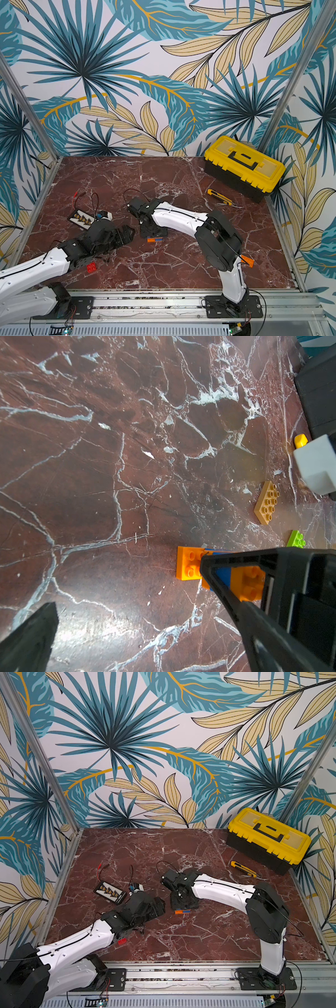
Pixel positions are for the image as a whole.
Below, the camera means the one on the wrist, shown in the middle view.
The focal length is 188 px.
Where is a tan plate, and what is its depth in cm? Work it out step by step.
Location: (267, 503)
Endpoints: (260, 521), (273, 483)
Size in the image = sqrt((273 - 260)^2 + (521 - 483)^2) = 40 px
Actual size: about 6.6 cm
Distance = focal length * actual size / size in the image = 188 * 6.6 / 40 = 31.0 cm
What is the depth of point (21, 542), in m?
0.129
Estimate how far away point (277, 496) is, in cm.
31.3
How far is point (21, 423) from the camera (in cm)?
13.3
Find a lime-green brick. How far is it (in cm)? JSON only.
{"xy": [296, 539], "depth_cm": 35.3}
